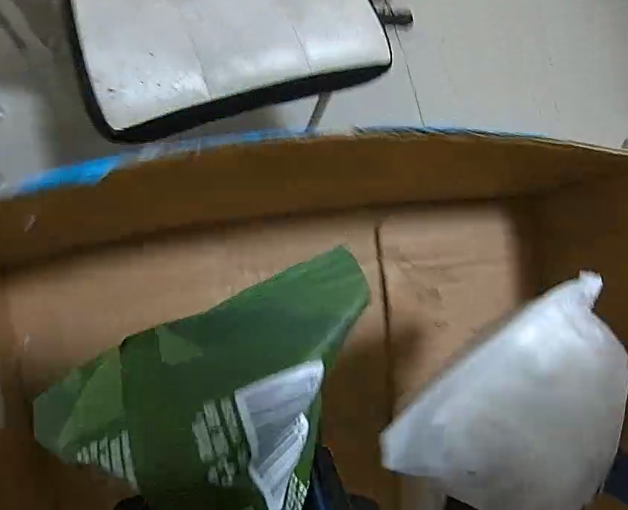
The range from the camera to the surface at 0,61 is eighty-one centimetres.
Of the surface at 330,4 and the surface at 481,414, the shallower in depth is the surface at 481,414.
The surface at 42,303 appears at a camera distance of twenty centimetres.
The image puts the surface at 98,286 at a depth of twenty-one centimetres.
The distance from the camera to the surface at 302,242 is twenty-three centimetres.
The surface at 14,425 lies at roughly eighteen centimetres from the camera.
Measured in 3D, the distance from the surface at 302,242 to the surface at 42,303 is fourteen centimetres.
